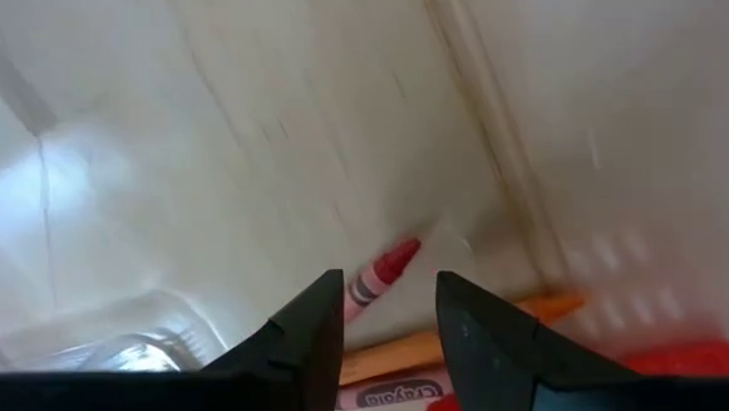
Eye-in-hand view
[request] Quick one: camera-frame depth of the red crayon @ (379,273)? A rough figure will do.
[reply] about 11 centimeters
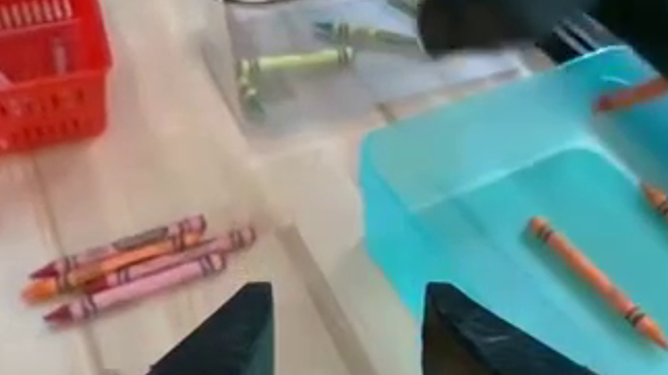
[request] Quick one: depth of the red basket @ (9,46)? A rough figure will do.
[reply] about 45 centimeters
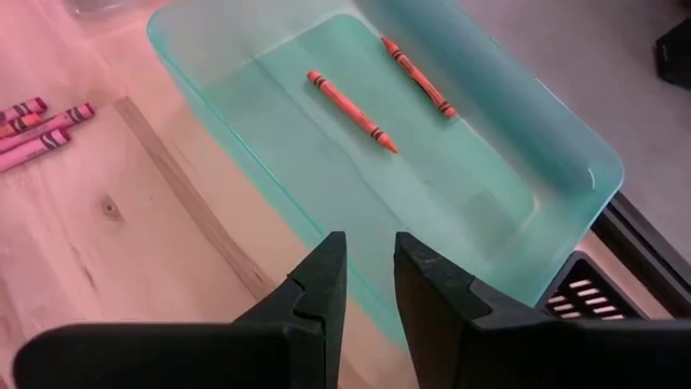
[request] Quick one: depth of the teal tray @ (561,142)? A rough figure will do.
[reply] about 25 centimeters
